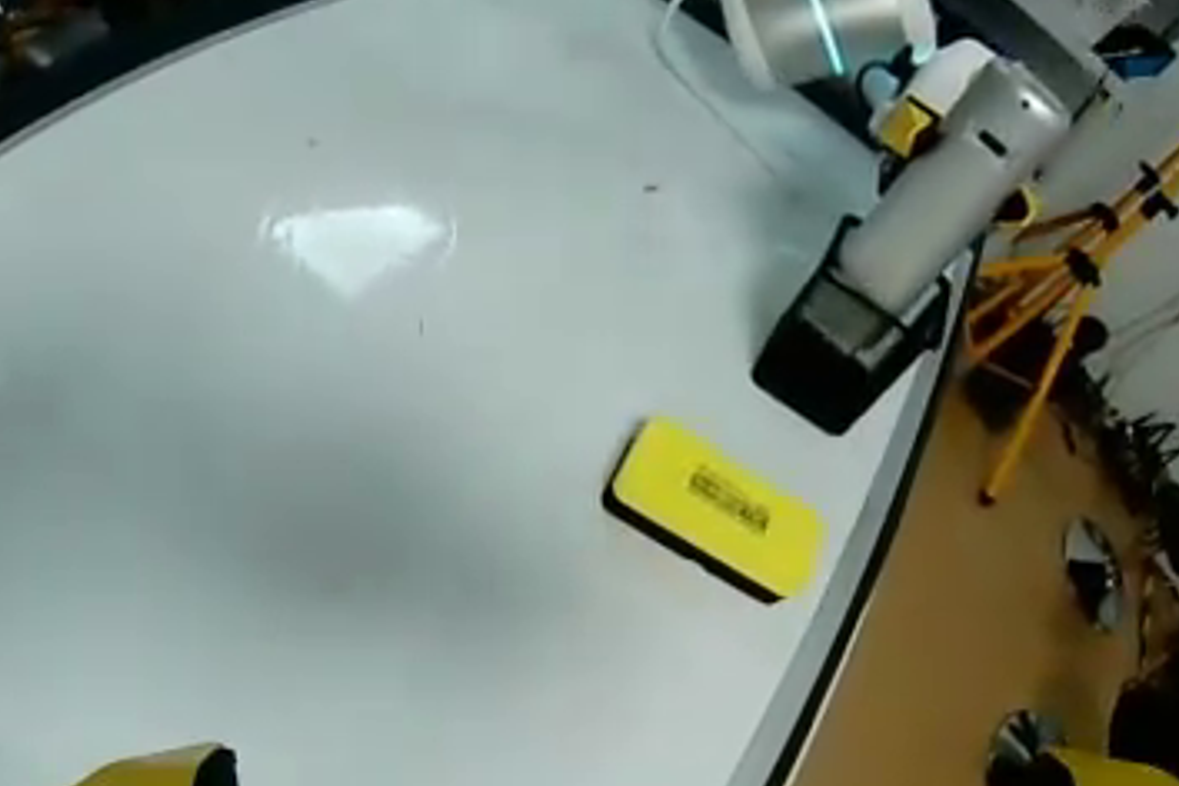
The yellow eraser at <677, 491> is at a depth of 33.4 cm.
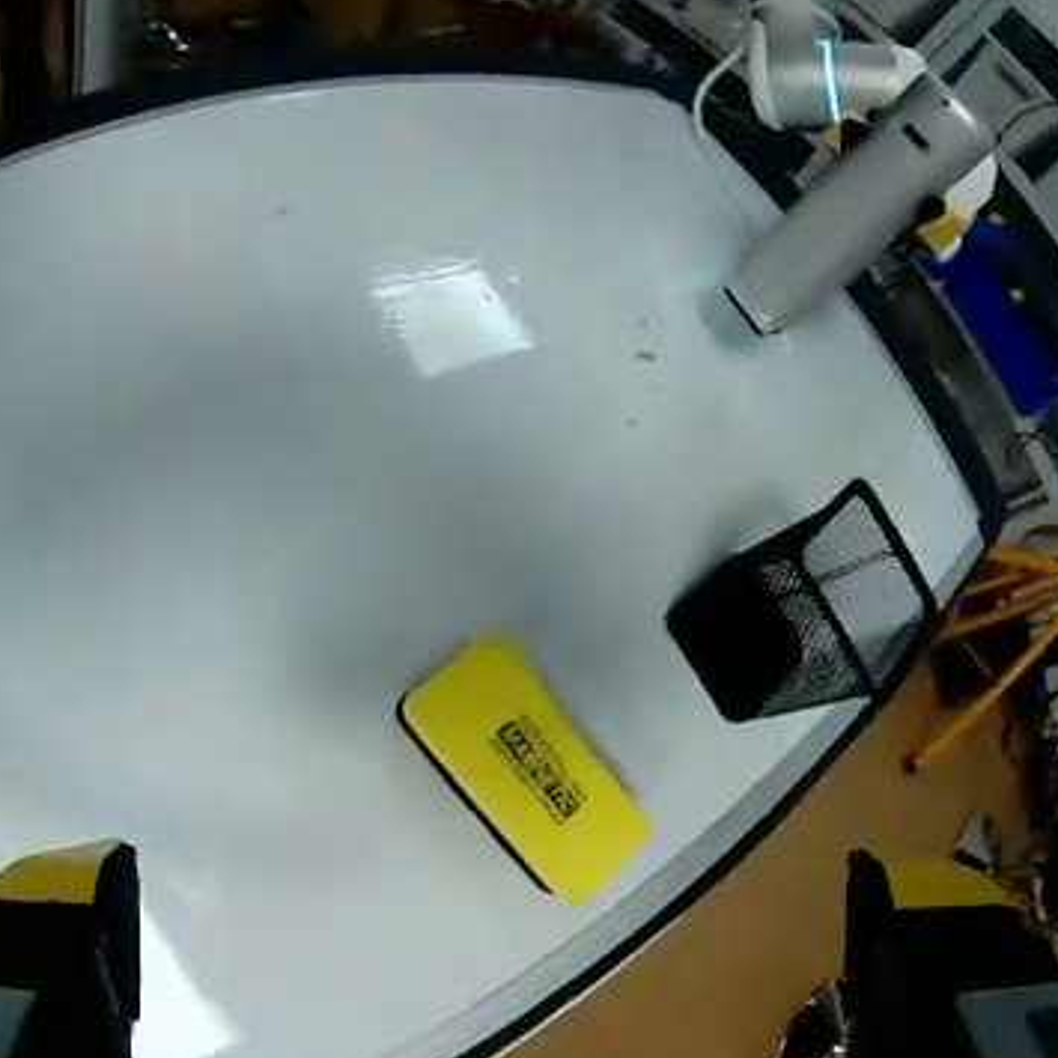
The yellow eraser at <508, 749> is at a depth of 23.4 cm.
